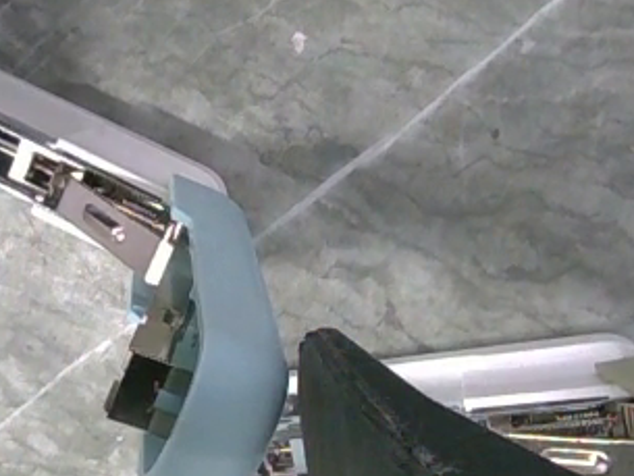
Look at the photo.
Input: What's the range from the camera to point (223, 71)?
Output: 23.8 cm
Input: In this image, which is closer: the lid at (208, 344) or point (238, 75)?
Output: The lid at (208, 344)
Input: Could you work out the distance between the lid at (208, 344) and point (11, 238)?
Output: 12.4 cm
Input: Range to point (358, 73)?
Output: 23.4 cm
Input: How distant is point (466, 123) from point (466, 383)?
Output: 6.4 cm
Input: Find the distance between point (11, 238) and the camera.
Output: 25.6 cm
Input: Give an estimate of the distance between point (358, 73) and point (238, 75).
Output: 3.1 cm
